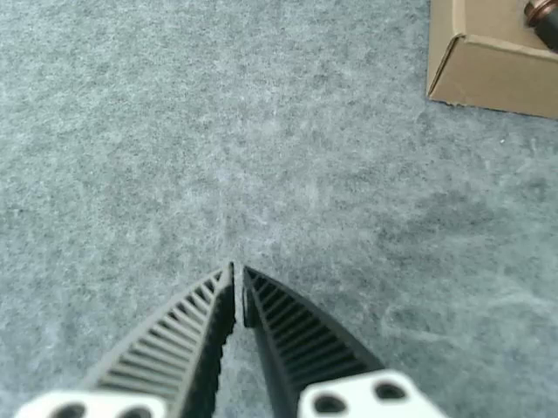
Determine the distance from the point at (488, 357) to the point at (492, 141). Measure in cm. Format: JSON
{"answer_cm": 10.1}
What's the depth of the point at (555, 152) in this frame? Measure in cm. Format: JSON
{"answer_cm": 18.8}
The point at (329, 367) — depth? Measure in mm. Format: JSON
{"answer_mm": 82}
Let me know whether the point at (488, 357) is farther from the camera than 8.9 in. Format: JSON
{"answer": false}
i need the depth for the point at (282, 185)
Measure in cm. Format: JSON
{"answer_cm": 18.8}
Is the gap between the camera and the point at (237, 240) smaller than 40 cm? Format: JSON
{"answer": true}
